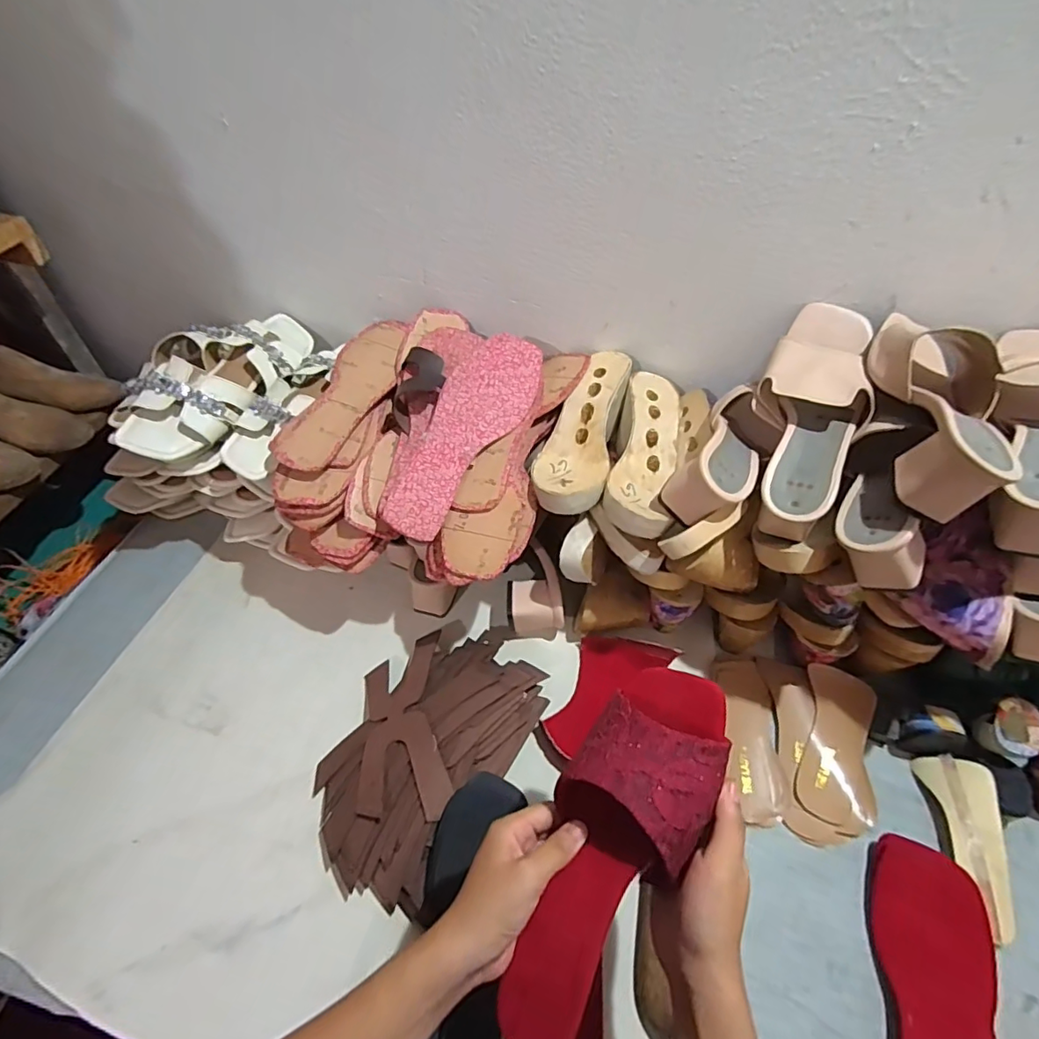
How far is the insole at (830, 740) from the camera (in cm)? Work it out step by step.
Endpoints: (835, 668), (835, 833)
Physical span ~ 17.2 cm
Span in pixels = 833 - 668 = 165 px
Focal length ~ 530 px
Depth = focal length * physical span / span in pixels = 530 * 17.2 / 165 = 55.2 cm
